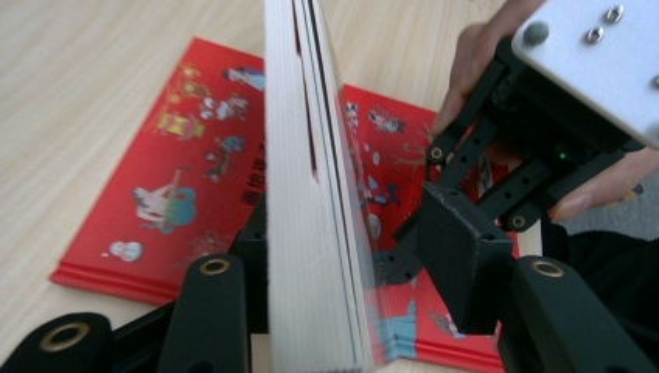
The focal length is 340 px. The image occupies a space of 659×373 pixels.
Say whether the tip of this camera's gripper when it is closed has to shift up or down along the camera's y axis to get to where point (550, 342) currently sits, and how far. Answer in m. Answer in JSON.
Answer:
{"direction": "down", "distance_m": 0.017}

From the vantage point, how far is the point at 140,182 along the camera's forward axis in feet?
0.59

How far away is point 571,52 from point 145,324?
135mm

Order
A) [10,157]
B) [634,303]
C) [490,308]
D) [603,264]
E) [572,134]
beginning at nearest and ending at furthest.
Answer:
[490,308] < [572,134] < [10,157] < [634,303] < [603,264]

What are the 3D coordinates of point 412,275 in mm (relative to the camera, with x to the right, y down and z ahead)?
(41, 44, 168)

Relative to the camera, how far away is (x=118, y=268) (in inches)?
6.19

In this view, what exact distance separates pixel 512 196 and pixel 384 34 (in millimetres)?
213

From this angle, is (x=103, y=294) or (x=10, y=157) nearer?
(x=103, y=294)

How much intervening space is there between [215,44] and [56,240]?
15.7cm

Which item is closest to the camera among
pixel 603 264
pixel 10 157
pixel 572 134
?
pixel 572 134

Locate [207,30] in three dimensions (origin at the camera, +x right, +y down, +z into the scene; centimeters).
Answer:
(-9.5, -12.1, 26.0)

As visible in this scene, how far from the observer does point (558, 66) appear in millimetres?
106

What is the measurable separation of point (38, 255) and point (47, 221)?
1.8 cm

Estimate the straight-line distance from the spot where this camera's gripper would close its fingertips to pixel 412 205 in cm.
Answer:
10.9

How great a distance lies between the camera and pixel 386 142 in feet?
0.77

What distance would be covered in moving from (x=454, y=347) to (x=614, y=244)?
27.3 cm

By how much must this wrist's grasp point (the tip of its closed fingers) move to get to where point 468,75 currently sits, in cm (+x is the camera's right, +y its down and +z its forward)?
(5.7, -6.1, 4.8)

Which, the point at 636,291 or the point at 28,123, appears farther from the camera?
the point at 636,291

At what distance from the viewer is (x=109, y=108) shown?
8.20 inches

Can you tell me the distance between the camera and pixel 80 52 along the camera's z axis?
8.78 inches

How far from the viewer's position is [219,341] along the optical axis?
0.05 m

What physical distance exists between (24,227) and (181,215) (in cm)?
7.4

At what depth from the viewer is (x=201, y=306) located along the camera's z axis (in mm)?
59

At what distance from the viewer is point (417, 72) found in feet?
0.96

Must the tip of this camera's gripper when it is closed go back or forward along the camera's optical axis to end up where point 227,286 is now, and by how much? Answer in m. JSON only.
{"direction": "back", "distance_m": 0.049}

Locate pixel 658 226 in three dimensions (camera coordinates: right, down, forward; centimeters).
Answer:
(122.0, 14.6, 124.5)

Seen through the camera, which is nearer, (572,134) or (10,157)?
(572,134)
